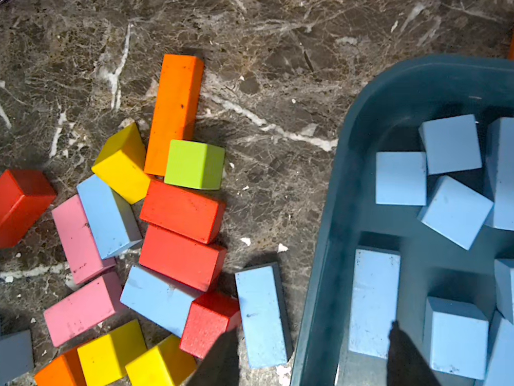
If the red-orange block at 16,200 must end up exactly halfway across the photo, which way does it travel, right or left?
Right

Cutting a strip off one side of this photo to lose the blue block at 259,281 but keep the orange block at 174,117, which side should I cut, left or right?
Right

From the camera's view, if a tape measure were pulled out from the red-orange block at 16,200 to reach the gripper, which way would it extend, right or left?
Right

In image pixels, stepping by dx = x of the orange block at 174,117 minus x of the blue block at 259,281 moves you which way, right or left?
Left

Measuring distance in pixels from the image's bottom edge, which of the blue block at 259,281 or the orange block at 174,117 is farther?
The orange block

